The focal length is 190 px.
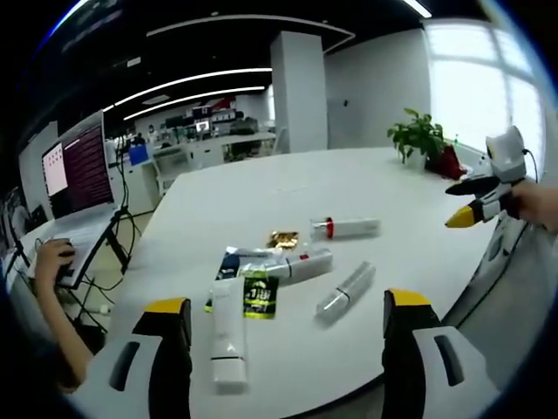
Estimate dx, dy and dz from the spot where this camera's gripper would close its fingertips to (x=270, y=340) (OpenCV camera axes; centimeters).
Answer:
(-1.4, 13.0, 8.5)

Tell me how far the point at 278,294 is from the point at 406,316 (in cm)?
24.2

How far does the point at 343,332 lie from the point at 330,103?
13.295 feet

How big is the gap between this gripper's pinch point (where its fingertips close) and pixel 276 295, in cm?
18.1

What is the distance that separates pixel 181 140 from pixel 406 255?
18.446 ft

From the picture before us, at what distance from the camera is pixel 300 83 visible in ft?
7.993

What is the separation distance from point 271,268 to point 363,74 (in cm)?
345.7

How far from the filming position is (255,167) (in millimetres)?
977

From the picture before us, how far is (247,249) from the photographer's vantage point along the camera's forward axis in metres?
0.389

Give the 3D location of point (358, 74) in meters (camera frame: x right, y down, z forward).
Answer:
(1.337, -2.371, 2.423)

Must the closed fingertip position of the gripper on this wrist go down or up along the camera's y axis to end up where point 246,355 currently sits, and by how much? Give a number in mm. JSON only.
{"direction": "down", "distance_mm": 143}

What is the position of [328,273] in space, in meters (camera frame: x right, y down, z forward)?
(0.082, 0.116, 0.315)

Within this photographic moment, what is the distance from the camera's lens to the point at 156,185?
210.9 centimetres

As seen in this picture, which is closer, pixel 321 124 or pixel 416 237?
pixel 416 237

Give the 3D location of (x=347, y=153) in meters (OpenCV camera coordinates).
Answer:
(0.447, -0.389, 1.190)

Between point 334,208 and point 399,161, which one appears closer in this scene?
point 334,208

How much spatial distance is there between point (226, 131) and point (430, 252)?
4891 millimetres

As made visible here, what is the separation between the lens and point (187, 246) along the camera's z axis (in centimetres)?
40.6

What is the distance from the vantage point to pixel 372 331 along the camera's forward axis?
200 millimetres

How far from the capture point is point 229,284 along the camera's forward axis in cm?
29.0

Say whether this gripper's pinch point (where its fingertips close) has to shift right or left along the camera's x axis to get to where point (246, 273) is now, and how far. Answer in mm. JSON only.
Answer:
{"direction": "left", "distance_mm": 64}

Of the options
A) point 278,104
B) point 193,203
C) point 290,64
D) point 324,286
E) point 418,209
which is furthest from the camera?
point 278,104

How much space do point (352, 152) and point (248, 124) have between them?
108.79 inches

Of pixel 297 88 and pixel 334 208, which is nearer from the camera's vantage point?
pixel 334 208

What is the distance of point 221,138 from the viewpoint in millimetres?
2883

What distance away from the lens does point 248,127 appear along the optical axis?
10.631ft

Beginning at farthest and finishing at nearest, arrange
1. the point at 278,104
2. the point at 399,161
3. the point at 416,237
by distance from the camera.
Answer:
the point at 278,104, the point at 399,161, the point at 416,237
